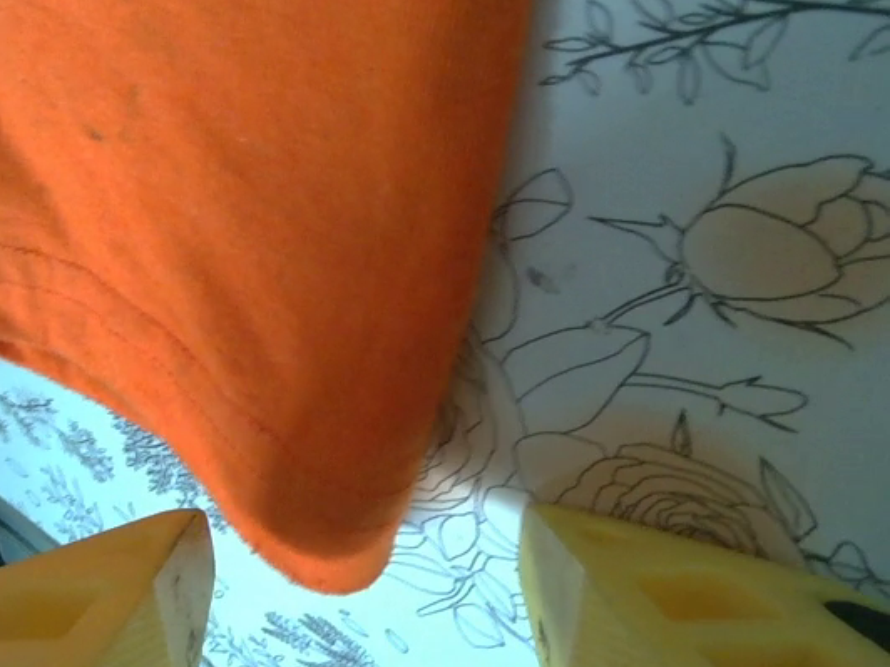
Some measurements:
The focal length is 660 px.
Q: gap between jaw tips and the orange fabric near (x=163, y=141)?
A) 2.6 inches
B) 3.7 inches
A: A
